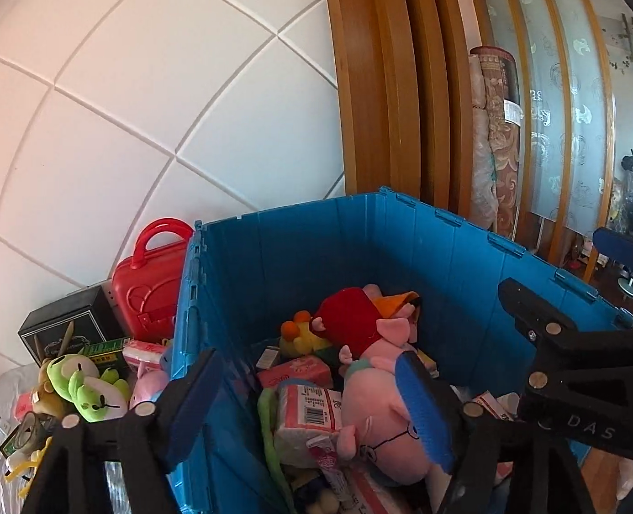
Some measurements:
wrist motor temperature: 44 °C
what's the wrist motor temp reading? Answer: The wrist motor is reading 44 °C.
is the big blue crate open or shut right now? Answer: open, no lid on
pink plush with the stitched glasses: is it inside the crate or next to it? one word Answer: Inside
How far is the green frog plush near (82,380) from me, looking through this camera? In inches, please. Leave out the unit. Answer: 13.6
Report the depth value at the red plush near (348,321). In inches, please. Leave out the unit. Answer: 16.6
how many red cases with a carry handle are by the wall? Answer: There is one.
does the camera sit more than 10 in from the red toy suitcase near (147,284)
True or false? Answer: True
